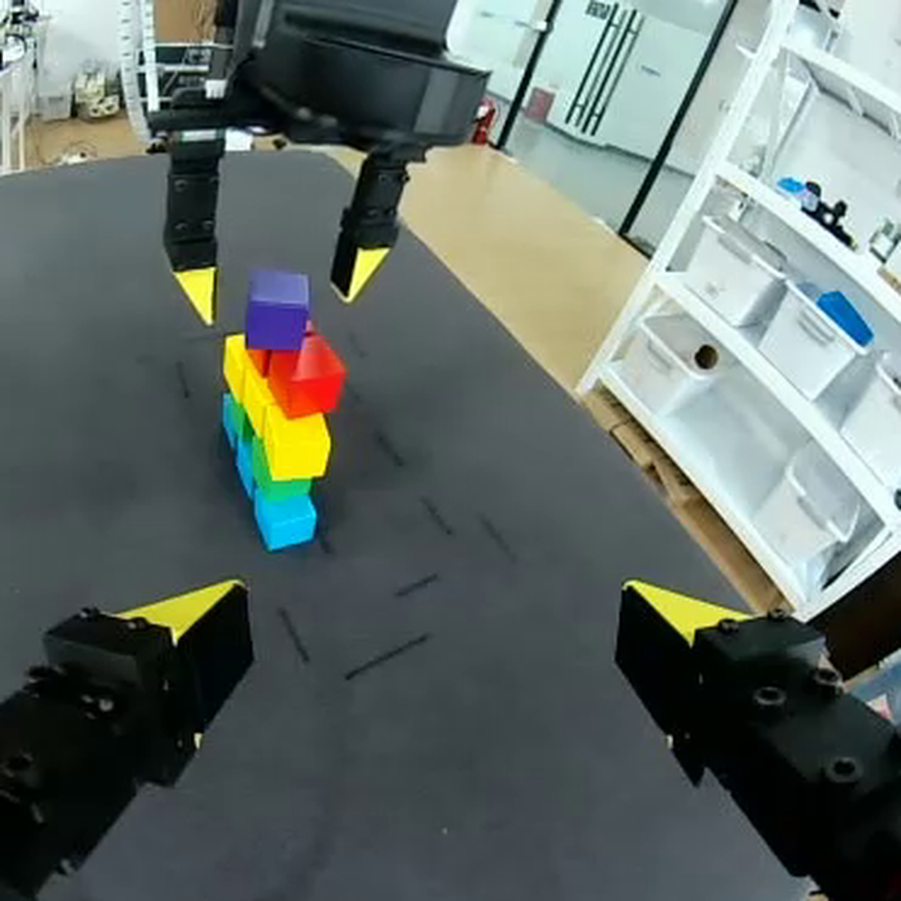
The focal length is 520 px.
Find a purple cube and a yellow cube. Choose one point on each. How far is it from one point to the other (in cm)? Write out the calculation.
Purple cube: at (278, 295), depth: about 23.9 cm
Yellow cube: at (295, 440), depth: about 26.3 cm
Gap in the image plane: about 7.3 cm
Depth gap = 26.3 - 23.9 = 2.4 cm
Straight-line distance = sqrt(gap in the image plane^2 + depth gap^2) = sqrt(7.3^2 + 2.4^2) = 7.7 cm
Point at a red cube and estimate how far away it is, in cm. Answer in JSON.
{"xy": [304, 377], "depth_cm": 25.0}
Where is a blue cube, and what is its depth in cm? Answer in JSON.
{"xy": [287, 523], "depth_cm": 29.0}
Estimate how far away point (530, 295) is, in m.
2.254
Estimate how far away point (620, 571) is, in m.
0.376
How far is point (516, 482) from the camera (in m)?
0.411
